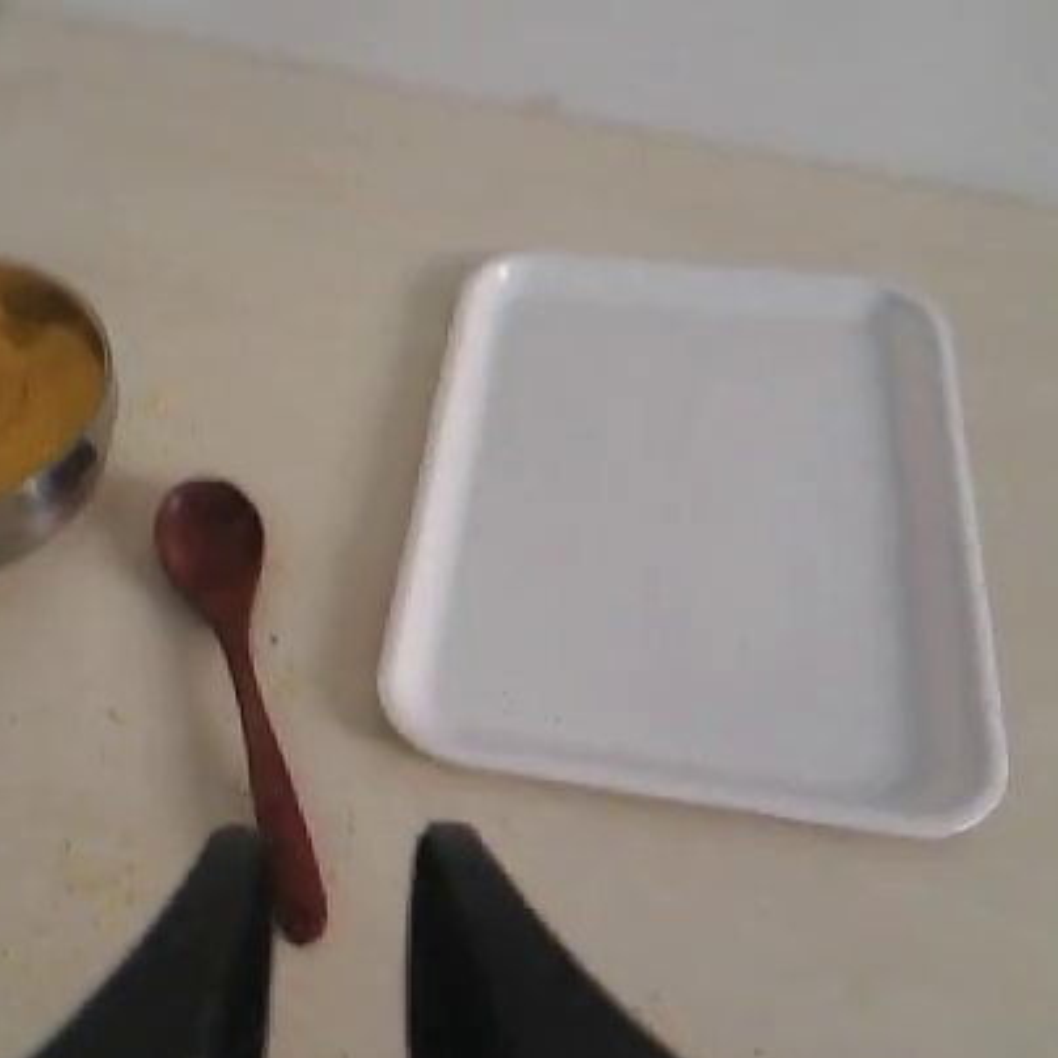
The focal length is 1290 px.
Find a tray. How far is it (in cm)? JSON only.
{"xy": [690, 582], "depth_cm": 45.8}
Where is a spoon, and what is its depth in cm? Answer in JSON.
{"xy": [208, 530], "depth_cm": 46.7}
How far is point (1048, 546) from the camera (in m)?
0.463
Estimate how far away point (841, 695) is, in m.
0.428
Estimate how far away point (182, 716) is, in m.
0.432
